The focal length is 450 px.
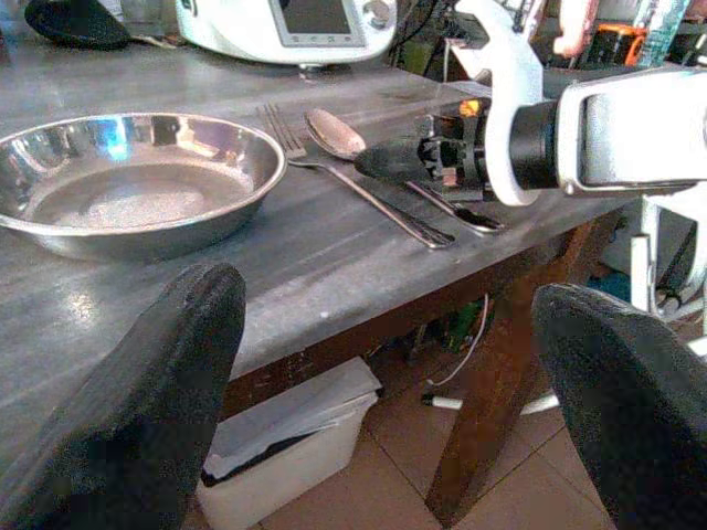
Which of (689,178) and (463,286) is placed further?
(463,286)

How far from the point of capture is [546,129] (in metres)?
0.218

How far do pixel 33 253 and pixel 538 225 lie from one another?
289 mm

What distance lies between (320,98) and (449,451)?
58.4 cm

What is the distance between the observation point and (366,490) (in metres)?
0.876

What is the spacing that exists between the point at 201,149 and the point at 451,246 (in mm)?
177

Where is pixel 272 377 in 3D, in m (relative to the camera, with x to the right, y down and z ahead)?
(-0.037, 0.050, 0.199)

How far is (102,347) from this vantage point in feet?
0.584

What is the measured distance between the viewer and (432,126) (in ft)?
0.839

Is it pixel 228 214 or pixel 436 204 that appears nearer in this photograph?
pixel 228 214

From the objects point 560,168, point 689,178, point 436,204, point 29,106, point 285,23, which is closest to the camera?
point 689,178

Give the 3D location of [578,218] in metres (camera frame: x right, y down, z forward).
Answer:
(0.160, -0.034, 0.318)

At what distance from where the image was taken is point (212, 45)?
22.17 inches

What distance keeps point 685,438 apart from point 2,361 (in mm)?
208

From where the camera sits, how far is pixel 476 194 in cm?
26.1

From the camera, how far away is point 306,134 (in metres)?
0.389

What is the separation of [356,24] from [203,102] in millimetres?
268

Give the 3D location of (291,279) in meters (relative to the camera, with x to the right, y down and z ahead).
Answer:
(-0.032, 0.007, 0.225)

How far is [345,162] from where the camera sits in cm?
34.4

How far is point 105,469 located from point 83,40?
0.678 meters

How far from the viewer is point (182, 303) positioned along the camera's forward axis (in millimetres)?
78

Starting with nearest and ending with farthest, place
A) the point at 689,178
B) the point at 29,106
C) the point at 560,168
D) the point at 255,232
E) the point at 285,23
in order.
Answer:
the point at 689,178 → the point at 560,168 → the point at 255,232 → the point at 29,106 → the point at 285,23
